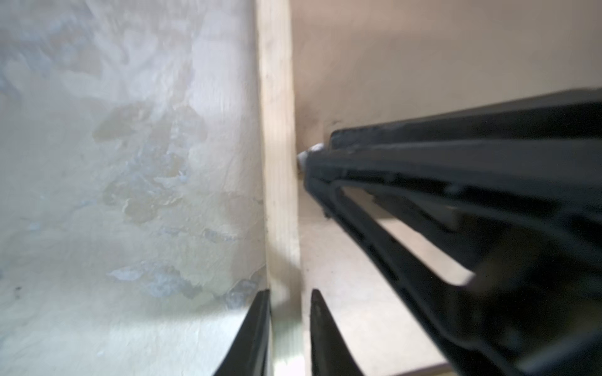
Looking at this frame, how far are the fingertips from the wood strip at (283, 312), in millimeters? 4 mm
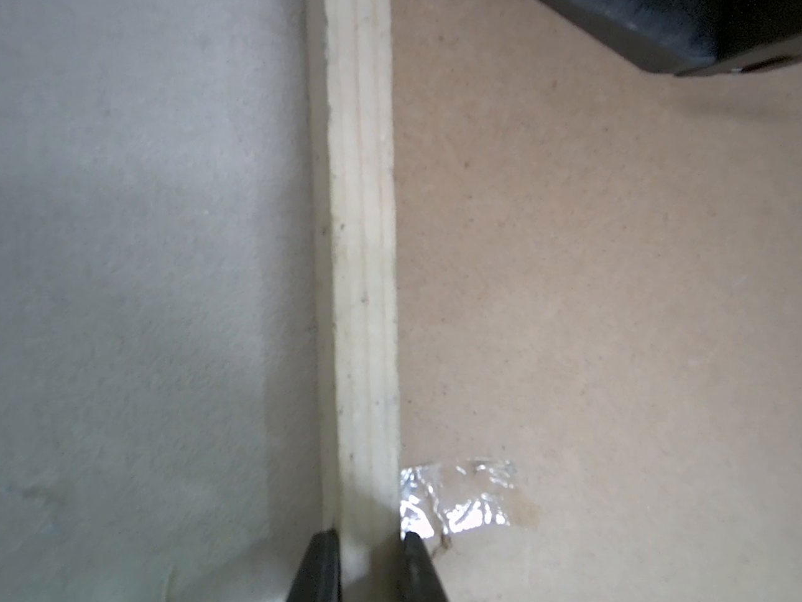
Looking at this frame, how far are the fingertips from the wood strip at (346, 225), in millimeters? 69 mm
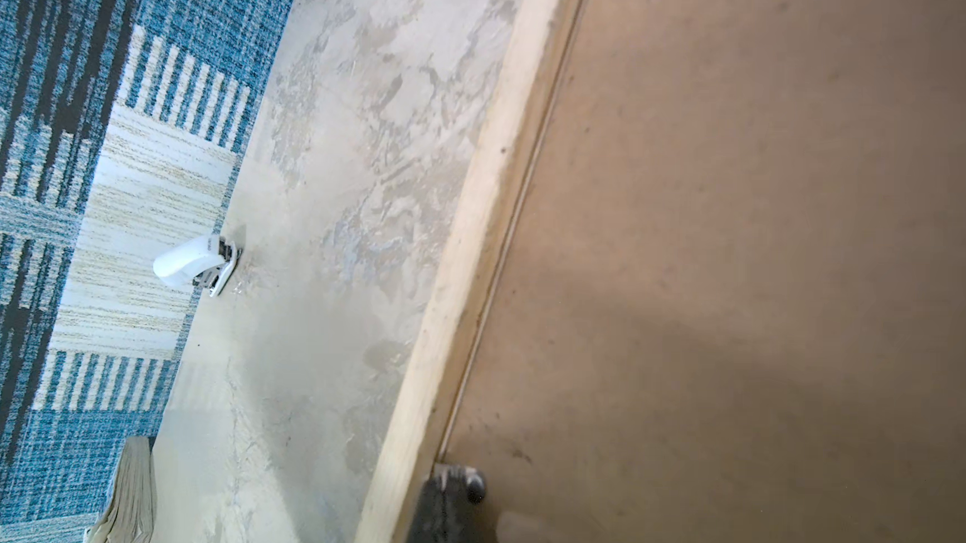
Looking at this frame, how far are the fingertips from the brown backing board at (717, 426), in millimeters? 64 mm
